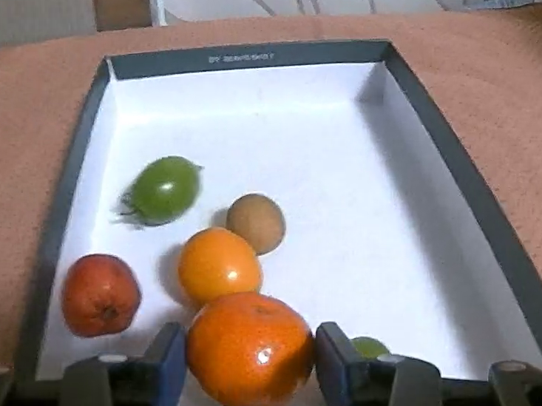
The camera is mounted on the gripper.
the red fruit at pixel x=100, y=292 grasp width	1.2 inches.
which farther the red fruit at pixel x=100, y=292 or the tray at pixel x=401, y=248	The tray.
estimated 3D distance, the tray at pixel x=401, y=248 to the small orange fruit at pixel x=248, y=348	5.1 inches.
